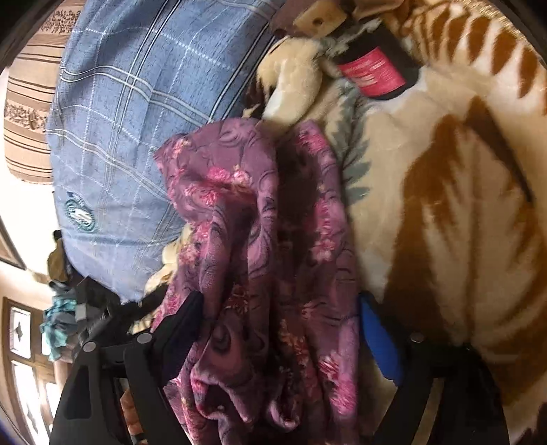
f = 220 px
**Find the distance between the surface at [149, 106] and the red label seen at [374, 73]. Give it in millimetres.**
~264mm

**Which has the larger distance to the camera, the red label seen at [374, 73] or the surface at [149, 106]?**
the surface at [149, 106]

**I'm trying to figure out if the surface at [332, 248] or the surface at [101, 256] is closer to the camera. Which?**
the surface at [332, 248]

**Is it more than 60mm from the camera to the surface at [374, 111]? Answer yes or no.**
yes

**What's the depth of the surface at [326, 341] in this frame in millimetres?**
~96mm

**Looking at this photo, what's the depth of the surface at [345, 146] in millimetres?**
~147mm

